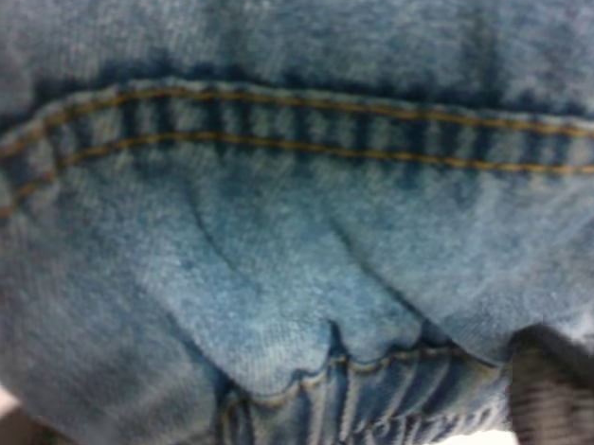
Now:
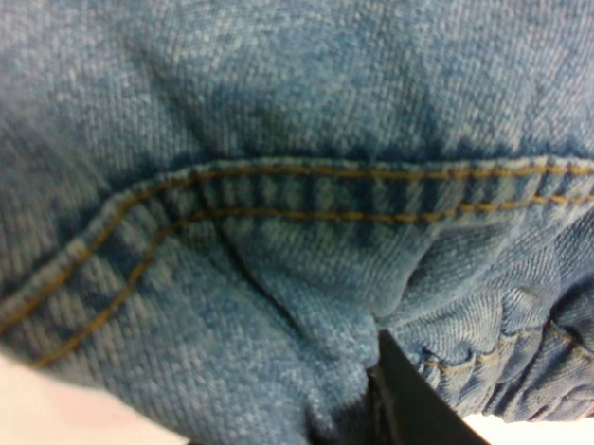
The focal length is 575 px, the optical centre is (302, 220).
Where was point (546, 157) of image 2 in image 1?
out of view
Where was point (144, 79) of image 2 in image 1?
out of view
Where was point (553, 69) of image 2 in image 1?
out of view
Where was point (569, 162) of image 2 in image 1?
out of view
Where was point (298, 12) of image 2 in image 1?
out of view
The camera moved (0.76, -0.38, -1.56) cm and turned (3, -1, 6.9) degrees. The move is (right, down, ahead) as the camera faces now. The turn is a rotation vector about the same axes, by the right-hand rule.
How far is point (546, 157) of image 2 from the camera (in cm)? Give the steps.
Match in image 1: out of view, so can't triangulate
Estimated depth ≈ 9.6 cm
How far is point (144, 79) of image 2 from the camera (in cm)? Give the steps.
Match in image 1: out of view, so can't triangulate
Estimated depth ≈ 8.8 cm
